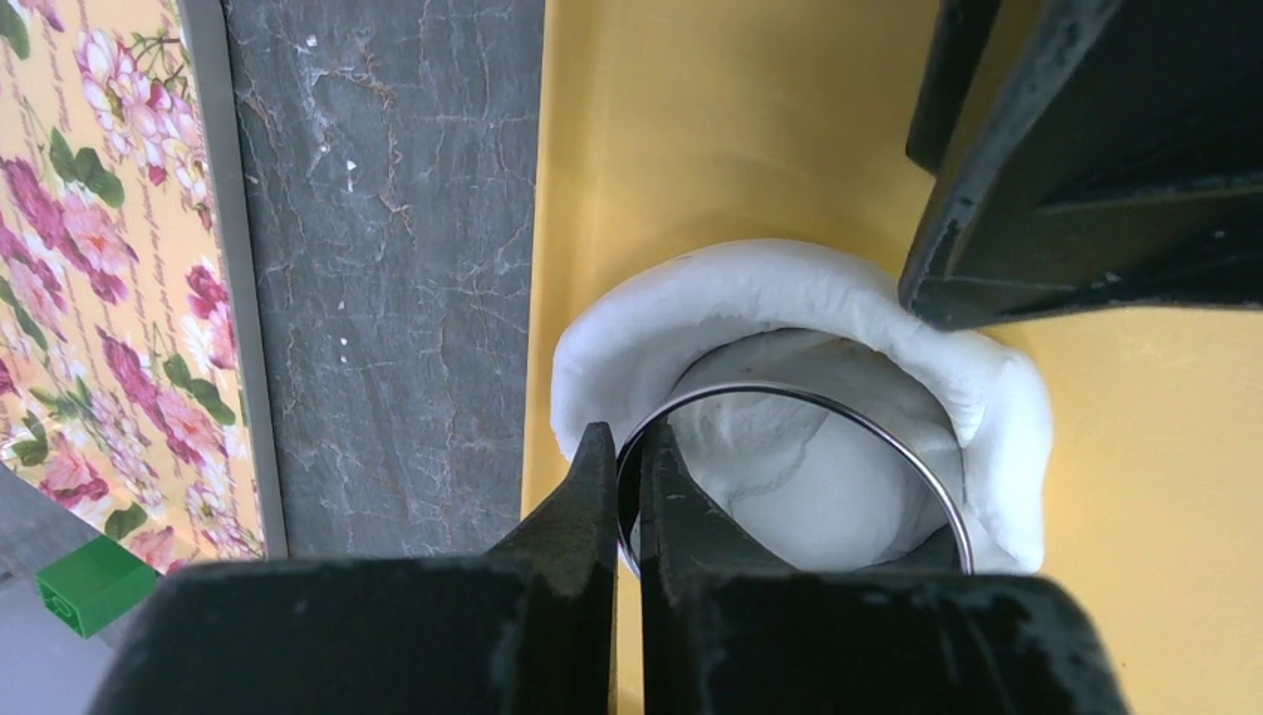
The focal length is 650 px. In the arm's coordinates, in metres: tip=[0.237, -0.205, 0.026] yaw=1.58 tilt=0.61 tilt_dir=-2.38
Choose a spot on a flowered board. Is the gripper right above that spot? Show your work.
Flowered board: at (119, 383)
Spot straight below the gripper: (666, 402)
Error right in the picture ~ -0.256 m
Error up in the picture ~ -0.048 m (measured in the arm's xy plane; from this camera angle, the point appears above the landing spot)
Picture right, in the arm's axes = (cos(yaw), sin(yaw)) = (cos(1.58), sin(1.58)) = (-0.009, 1.000)
Picture up, in the arm's axes = (-sin(yaw), cos(yaw)) = (-1.000, -0.009)
Move = error right * picture right + error up * picture up = -0.256 * (-0.009, 1.000) + (-0.048) * (-1.000, -0.009) = (0.050, -0.256) m
Goal = tip + move = (0.237, -0.205) + (0.050, -0.256) = (0.287, -0.461) m
Distance to move = sqrt(0.050**2 + (-0.256)**2) = 0.261 m
Lined up (within 0.02 m)? 0.261 >= 0.02, so no
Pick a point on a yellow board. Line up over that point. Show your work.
Yellow board: at (730, 105)
Spot straight below the gripper: (666, 402)
Error right in the picture ~ 0.014 m
Error up in the picture ~ 0.072 m
Picture right, in the arm's axes = (cos(yaw), sin(yaw)) = (cos(1.58), sin(1.58)) = (-0.009, 1.000)
Picture up, in the arm's axes = (-sin(yaw), cos(yaw)) = (-1.000, -0.009)
Move = error right * picture right + error up * picture up = 0.014 * (-0.009, 1.000) + 0.072 * (-1.000, -0.009) = (-0.072, 0.013) m
Goal = tip + move = (0.237, -0.205) + (-0.072, 0.013) = (0.165, -0.192) m
Distance to move = sqrt((-0.072)**2 + 0.013**2) = 0.073 m
Already lined up (within 0.02 m)? 0.073 >= 0.02, so no
